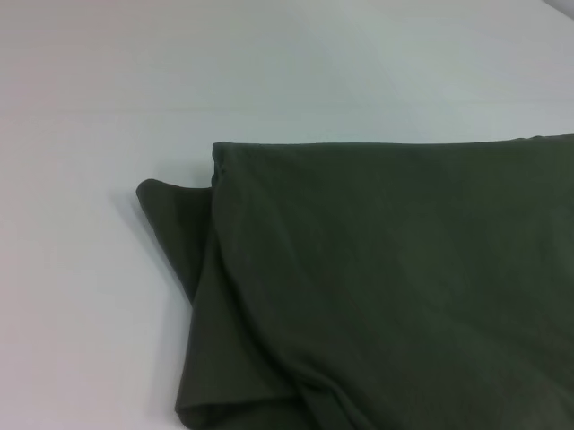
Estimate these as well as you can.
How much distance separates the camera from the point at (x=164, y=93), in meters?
around 0.383m
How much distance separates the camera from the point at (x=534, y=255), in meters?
around 0.354m
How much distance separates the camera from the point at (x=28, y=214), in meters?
around 0.269m
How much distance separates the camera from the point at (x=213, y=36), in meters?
around 0.475m
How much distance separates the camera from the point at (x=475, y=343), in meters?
around 0.279m
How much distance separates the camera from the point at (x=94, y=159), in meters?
around 0.312m
